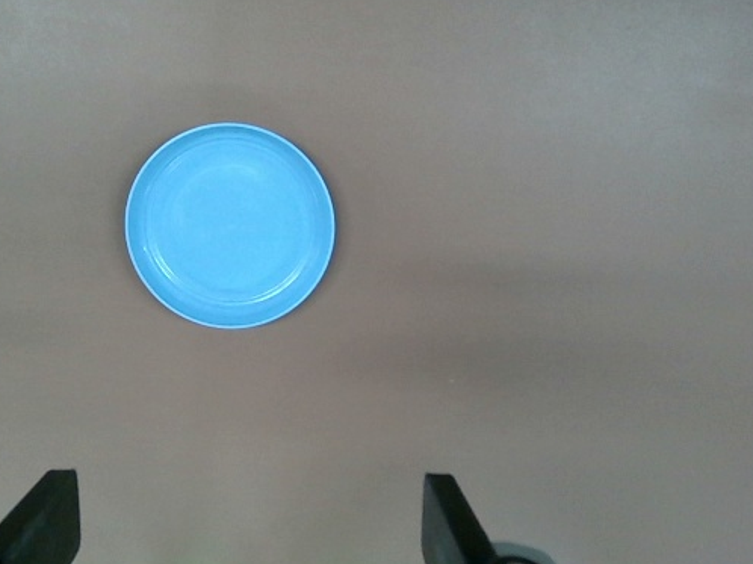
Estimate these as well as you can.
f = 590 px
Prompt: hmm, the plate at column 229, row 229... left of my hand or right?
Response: Hmm, left.

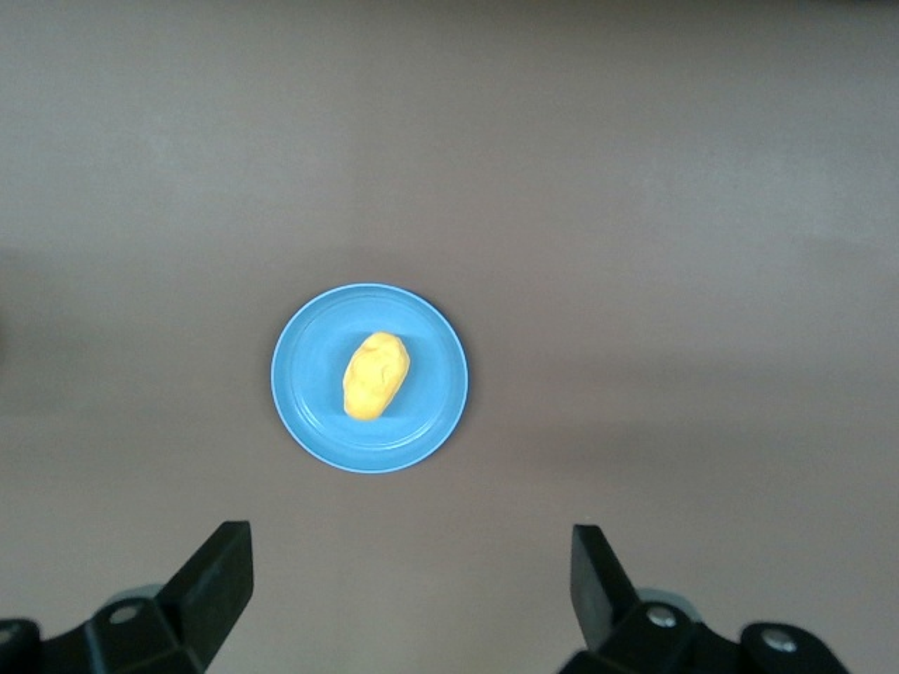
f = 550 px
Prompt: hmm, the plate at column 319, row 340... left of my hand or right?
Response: Hmm, left.

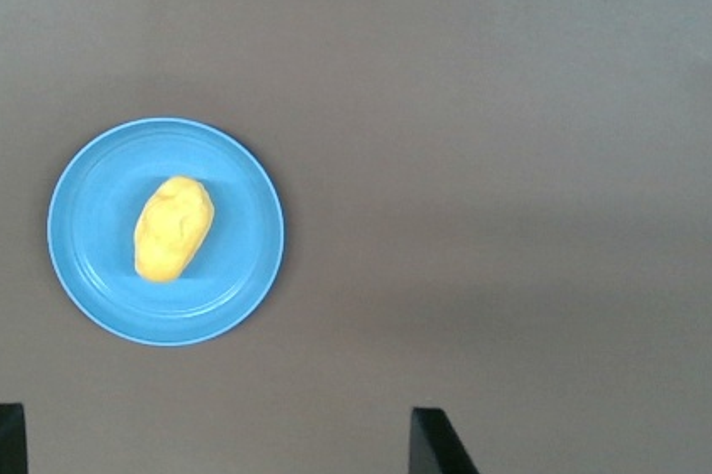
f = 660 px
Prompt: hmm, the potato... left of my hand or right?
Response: Hmm, left.

